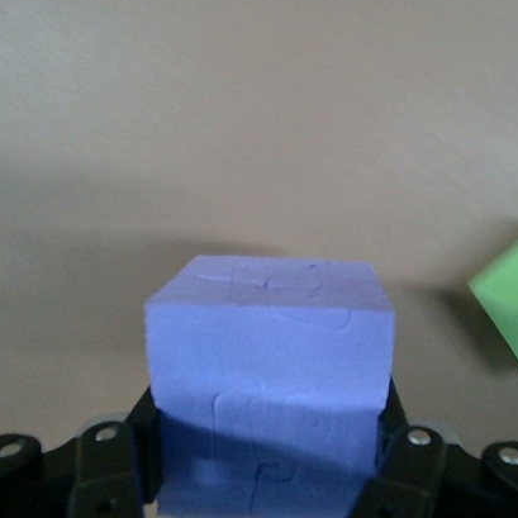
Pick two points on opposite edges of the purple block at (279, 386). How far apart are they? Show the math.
True size ≈ 5.7 cm
Edges: (152, 385), (388, 387)
Size in pixels = √((388 - 152)² + (387 - 385)²) = 236 px
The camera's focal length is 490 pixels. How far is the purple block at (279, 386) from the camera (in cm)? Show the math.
Distance from the camera = focal length × true size / size in pixels = 490 × 5.7 / 236 = 11.8 cm
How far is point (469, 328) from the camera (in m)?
0.27
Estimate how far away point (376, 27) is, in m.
0.25
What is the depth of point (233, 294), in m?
0.12
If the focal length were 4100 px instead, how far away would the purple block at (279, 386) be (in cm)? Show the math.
Distance from the camera = focal length × true size / size in pixels = 4100 × 5.7 / 236 = 99.0 cm
